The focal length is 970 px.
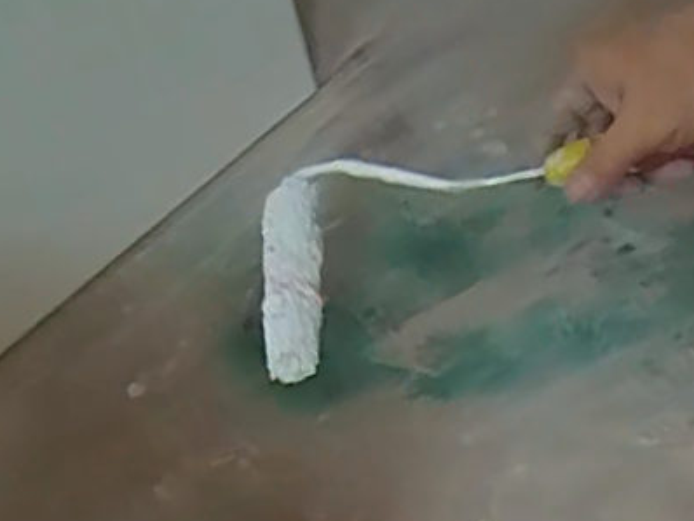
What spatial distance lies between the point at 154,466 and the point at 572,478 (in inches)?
11.36

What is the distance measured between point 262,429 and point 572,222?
326 mm

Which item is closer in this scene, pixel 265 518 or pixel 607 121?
pixel 607 121

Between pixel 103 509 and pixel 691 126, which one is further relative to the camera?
pixel 103 509

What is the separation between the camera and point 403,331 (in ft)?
2.50

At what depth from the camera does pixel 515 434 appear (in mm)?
686

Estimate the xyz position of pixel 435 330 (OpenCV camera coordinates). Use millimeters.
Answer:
(69, 55, 763)

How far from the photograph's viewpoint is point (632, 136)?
0.46 meters

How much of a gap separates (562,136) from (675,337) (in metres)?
0.30

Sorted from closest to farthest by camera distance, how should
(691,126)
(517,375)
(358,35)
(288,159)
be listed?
(691,126)
(517,375)
(288,159)
(358,35)

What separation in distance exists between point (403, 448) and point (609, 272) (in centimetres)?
24.7

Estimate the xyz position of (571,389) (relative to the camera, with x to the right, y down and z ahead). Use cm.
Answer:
(16.7, 9.6, 71.4)

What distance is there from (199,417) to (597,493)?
0.933ft

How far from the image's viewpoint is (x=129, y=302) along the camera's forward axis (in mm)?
788

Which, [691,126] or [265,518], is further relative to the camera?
[265,518]

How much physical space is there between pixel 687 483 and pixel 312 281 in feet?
0.96

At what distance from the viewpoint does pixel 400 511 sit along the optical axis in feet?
2.10

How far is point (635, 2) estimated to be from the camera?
131.2cm

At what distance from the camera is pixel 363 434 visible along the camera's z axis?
68.3 centimetres

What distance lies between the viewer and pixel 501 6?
4.070 ft

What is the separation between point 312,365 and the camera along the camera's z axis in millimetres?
571

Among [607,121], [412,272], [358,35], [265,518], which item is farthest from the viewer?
[358,35]

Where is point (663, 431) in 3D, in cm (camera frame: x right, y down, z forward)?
(22.6, 12.2, 68.0)
